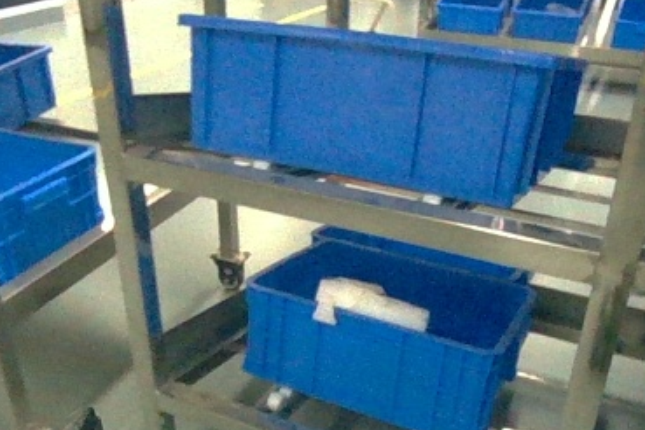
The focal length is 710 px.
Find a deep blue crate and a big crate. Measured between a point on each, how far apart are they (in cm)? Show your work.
Deep blue crate: pixel (432, 381), depth ≈ 106.2 cm
Big crate: pixel (436, 117), depth ≈ 81.9 cm
Offset across the image ≈ 34.4 cm
Depth offset = 106.2 - 81.9 = 24.3 cm
Distance = sqrt(offset across the image^2 + depth offset^2) = sqrt(34.4^2 + 24.3^2) = 42.1 cm
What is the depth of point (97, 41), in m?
0.888
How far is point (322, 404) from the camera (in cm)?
143.9
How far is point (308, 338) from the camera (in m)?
1.129
